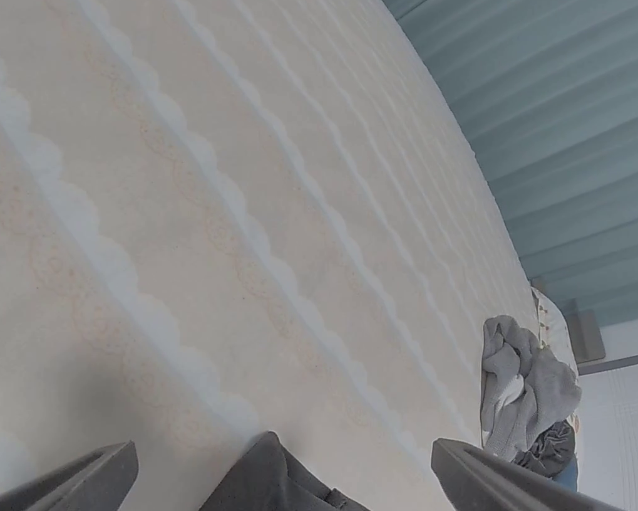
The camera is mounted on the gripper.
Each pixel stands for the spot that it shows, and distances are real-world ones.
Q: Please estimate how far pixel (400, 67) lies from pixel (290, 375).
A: Around 0.702 metres
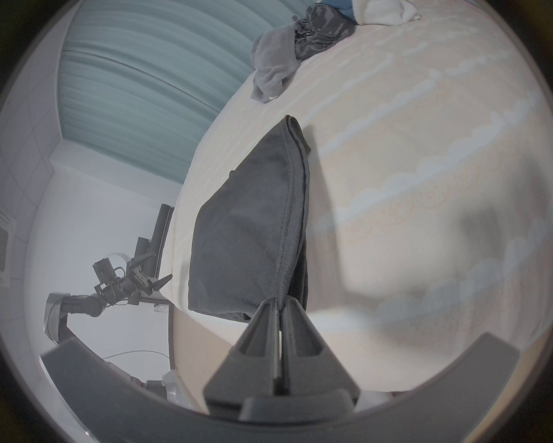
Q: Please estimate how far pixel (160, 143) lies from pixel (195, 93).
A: Around 0.909 metres
